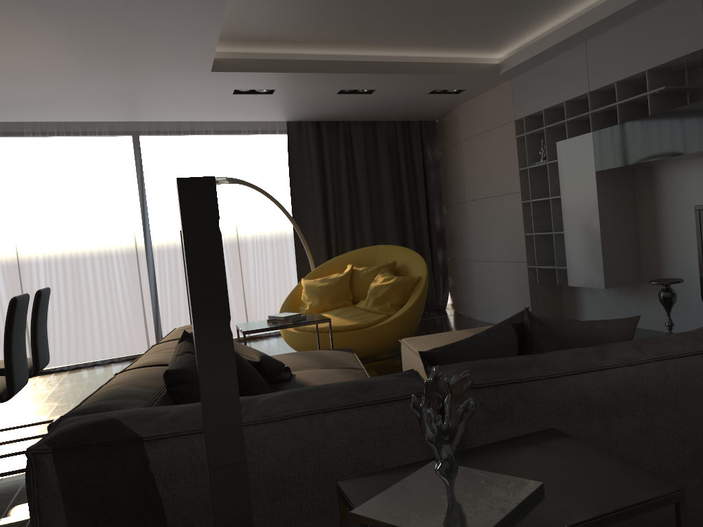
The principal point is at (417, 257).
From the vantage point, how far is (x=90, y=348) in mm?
6430

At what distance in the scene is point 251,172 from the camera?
23.8ft

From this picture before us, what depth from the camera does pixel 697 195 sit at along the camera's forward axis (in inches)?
176

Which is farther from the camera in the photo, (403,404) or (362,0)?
(362,0)

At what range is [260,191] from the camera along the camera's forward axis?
234 inches

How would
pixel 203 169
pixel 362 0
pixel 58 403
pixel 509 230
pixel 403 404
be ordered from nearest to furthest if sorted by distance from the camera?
pixel 403 404 < pixel 362 0 < pixel 58 403 < pixel 509 230 < pixel 203 169

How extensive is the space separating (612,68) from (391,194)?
3.60 meters

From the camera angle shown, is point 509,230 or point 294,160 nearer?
point 509,230

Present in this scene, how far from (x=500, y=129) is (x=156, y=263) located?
403 centimetres

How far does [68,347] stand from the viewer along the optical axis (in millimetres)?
6303

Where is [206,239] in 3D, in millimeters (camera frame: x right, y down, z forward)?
(-419, -35, 1195)

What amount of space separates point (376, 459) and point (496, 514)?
567 mm

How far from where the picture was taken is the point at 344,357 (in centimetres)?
360

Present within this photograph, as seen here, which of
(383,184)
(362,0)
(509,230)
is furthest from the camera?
(383,184)

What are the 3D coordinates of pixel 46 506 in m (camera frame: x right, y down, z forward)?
(-0.91, 0.61, 1.47)

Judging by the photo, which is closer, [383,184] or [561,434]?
[561,434]

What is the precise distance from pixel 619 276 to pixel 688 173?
990 millimetres

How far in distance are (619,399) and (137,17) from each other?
3338 millimetres

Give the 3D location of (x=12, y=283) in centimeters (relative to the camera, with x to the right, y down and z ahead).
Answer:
(-409, 26, 609)

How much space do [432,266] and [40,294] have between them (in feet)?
15.9

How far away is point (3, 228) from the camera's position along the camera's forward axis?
6.07m

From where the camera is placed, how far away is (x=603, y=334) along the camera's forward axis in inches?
84.1

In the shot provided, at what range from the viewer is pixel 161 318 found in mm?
6770
